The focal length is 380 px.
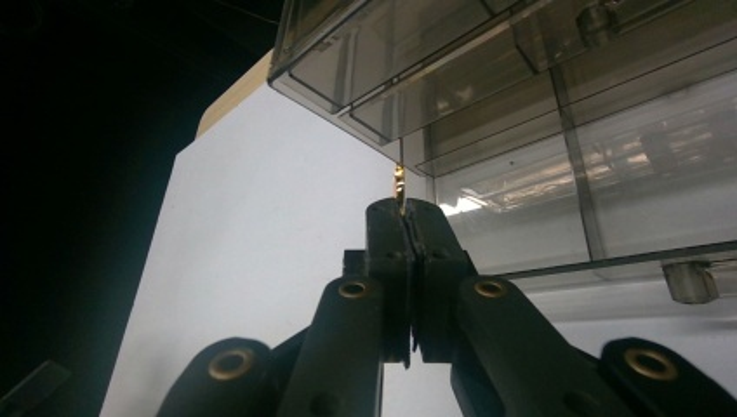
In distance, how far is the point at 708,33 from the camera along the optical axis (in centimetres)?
13.7

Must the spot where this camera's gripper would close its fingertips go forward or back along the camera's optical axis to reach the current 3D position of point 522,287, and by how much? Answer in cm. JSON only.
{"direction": "forward", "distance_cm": 4.2}

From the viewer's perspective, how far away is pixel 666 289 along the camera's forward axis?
0.409 feet

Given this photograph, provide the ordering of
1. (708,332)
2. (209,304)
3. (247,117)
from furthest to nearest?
(247,117) > (209,304) > (708,332)

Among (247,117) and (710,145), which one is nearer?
(710,145)

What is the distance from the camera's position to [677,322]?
0.120m

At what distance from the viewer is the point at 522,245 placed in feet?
0.534

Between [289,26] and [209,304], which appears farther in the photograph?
[209,304]

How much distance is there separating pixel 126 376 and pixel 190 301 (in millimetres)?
169

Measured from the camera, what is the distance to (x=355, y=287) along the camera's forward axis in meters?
0.073

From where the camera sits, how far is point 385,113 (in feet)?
0.548

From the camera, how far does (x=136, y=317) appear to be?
504 mm

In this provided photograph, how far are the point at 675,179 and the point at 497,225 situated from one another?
0.066 m

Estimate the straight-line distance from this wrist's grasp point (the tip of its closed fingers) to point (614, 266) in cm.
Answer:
6.6

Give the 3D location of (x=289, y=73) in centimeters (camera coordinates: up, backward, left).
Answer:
(5.2, -14.6, 3.0)

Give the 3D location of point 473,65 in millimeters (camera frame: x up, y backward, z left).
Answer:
(53, -139, -39)

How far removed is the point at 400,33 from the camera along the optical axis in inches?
5.09

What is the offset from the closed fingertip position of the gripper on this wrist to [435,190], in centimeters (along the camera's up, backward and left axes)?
(1.6, -9.4, -2.8)

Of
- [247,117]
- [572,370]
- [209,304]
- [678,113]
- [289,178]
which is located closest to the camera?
[572,370]

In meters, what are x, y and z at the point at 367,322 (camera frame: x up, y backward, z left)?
(-0.019, -0.063, 0.000)

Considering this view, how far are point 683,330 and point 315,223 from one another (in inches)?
8.46

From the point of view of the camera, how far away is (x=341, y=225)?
0.846ft

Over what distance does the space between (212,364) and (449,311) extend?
46 mm

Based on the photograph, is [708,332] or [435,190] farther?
[435,190]

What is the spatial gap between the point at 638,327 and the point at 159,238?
57.3cm

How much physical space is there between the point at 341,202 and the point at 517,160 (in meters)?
0.127

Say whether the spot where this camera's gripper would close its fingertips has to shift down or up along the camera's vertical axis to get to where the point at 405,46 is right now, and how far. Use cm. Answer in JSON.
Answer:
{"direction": "up", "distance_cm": 6.4}
